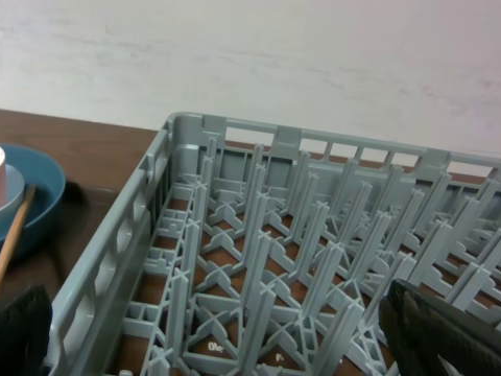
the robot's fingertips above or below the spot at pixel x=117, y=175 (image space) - below
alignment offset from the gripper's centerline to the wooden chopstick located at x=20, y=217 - left: 16 centimeters, down: 7 centimeters
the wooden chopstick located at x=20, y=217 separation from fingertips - 25 centimeters
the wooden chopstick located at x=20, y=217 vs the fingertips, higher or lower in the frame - higher
